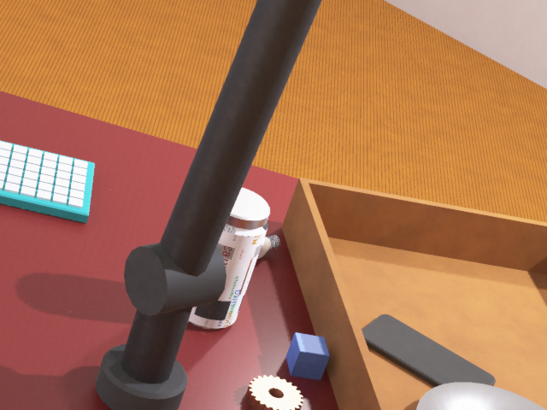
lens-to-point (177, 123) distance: 13.3 feet
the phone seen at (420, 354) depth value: 5.6 feet
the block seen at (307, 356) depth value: 5.2 feet
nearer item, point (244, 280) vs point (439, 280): Point (244, 280)
